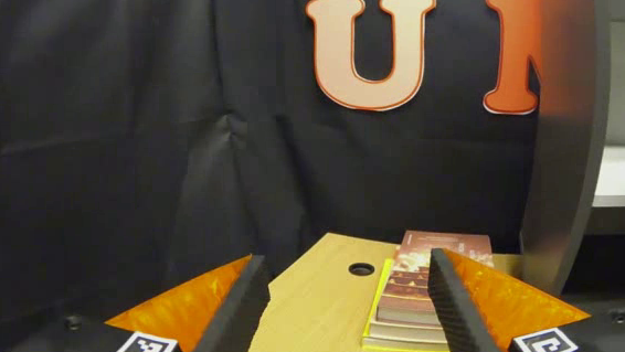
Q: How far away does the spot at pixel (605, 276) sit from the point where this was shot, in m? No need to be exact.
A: 0.37 m.
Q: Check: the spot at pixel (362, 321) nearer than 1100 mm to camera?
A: Yes.
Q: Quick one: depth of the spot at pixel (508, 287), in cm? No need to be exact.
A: 11 cm.
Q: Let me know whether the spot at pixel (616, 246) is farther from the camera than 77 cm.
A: No.
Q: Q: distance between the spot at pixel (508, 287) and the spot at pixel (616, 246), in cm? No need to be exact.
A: 55 cm.
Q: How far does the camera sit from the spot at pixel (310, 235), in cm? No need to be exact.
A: 101 cm.
